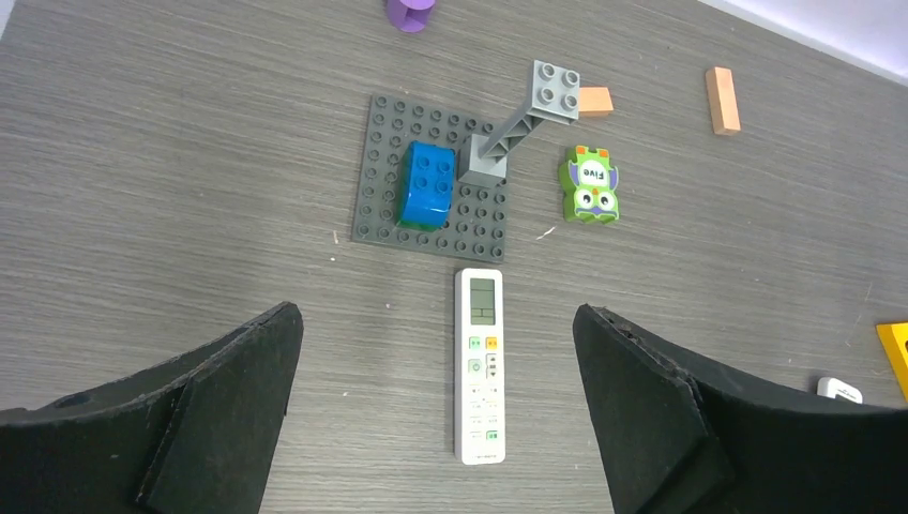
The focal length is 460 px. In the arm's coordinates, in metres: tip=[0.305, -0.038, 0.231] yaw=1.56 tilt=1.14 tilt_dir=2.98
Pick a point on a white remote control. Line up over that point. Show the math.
White remote control: at (478, 283)
Where the gripper would land: (359, 348)
Gap right in the picture: about 0.089 m
Gap up in the picture: about 0.051 m
Picture right, in the arm's axes = (cos(yaw), sin(yaw)) = (cos(1.56), sin(1.56)) = (0.011, 1.000)
Picture up, in the arm's axes = (-sin(yaw), cos(yaw)) = (-1.000, 0.011)
Move = gap right * picture right + gap up * picture up = 0.089 * (0.011, 1.000) + 0.051 * (-1.000, 0.011) = (-0.050, 0.090) m
Target = tip + move = (0.305, -0.038) + (-0.050, 0.090) = (0.255, 0.052) m
Distance to move = sqrt((-0.050)^2 + 0.090^2) = 0.103 m
Lined up already (within 0.02 m)? 0.103 >= 0.02, so no
